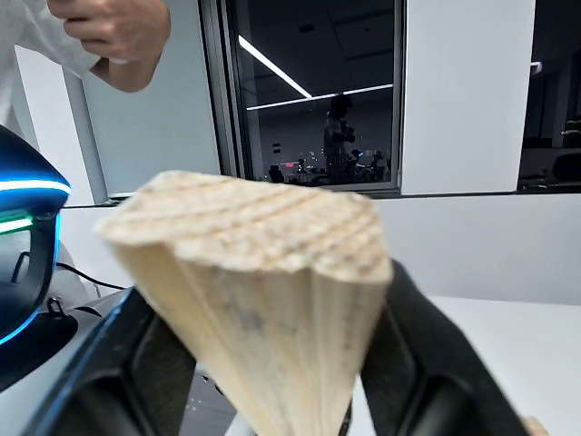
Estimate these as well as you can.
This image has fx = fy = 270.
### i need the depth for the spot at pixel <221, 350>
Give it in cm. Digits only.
6.7

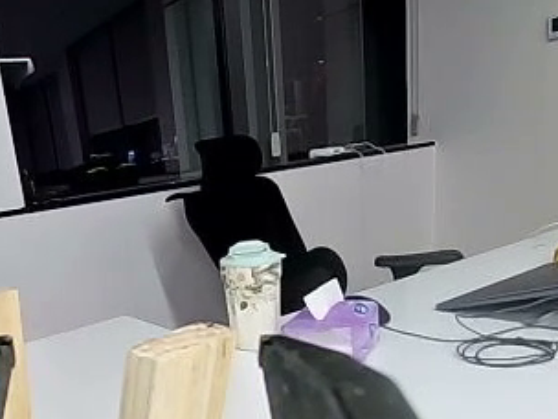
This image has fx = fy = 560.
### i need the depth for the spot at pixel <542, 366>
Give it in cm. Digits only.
71.2

